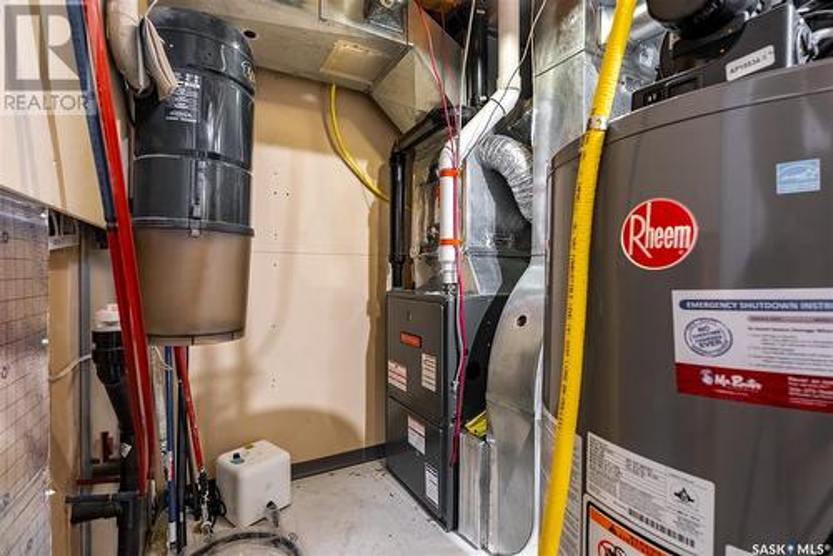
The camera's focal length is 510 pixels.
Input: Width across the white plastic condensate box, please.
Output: 0.35 meters
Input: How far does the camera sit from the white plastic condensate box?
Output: 2.09 meters
